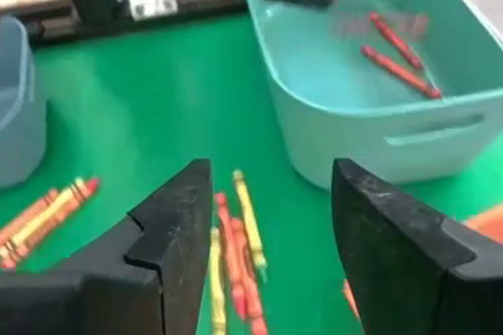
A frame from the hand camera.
If the red-orange crayon at (368,51) were nudged slightly rightward in the image, would it get farther sideways from the yellow crayon at (255,240)?
Yes.
Which of the yellow crayon at (255,240) or the red-orange crayon at (368,51) sits with a smaller gap to the image's upper border?
The red-orange crayon.
With x increasing rightward in the image, would sorting the list [the red-orange crayon at (368,51), the yellow crayon at (255,240)] by descending x leave it unchanged?
Yes.
